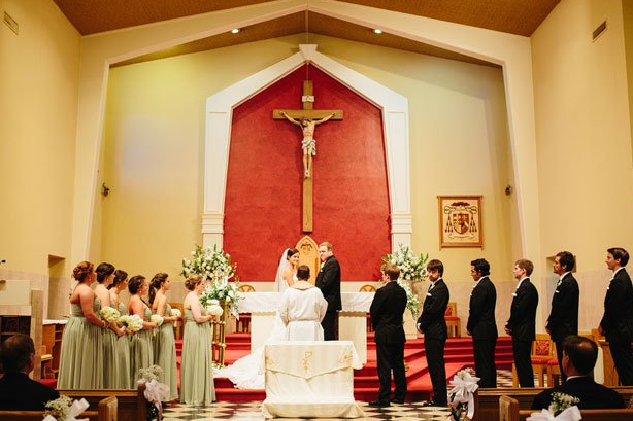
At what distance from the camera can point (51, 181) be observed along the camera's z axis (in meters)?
10.3

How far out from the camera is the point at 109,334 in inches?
259

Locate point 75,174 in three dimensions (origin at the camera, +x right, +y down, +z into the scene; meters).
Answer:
(-3.67, -0.55, 11.19)

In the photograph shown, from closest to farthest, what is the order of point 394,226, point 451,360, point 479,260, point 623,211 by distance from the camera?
point 479,260 → point 623,211 → point 451,360 → point 394,226

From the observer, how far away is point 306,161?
1297 cm

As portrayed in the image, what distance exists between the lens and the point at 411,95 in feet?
43.5

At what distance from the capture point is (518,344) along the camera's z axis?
22.6 ft

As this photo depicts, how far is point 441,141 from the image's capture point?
13.1 meters

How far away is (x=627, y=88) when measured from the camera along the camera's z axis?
8.53 meters

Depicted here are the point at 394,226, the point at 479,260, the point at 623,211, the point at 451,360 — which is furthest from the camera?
the point at 394,226

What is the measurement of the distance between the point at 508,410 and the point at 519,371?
3.63m

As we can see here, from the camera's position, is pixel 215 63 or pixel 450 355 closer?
pixel 450 355

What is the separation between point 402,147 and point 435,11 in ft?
8.44

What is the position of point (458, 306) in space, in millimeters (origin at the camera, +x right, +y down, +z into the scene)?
(2430, 1643, 12600)

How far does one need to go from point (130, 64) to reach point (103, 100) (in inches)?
69.9

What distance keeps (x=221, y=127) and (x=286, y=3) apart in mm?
2434

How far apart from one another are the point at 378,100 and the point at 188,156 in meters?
3.53

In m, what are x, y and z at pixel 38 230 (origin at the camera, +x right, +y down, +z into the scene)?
(-3.72, 0.26, 9.84)

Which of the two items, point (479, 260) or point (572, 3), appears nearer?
point (479, 260)

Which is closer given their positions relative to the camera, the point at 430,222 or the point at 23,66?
the point at 23,66

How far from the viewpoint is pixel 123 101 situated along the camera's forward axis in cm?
1298

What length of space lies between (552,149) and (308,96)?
4460mm

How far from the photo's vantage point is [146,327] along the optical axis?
7.11 m
